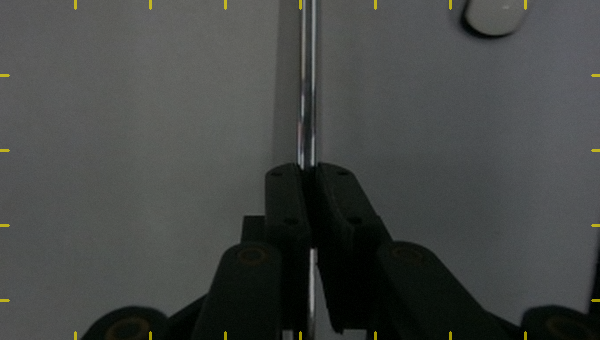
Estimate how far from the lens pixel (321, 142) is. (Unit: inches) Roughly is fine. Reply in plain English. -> It's roughly 4 inches from the lens.
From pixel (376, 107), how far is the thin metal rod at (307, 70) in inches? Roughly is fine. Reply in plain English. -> It's about 1 inch.
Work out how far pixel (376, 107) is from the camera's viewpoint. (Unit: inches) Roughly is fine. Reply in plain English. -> 5 inches, roughly.
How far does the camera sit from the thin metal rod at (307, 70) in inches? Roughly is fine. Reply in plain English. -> Roughly 4 inches from the viewpoint.
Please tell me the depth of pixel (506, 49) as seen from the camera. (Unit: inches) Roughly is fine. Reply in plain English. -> It's 5 inches away.
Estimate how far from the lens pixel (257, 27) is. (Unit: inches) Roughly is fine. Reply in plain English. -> Roughly 4 inches.
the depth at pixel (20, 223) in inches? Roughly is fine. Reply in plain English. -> It's 4 inches away.
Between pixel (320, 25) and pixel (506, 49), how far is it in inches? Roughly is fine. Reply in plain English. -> The distance is about 2 inches.
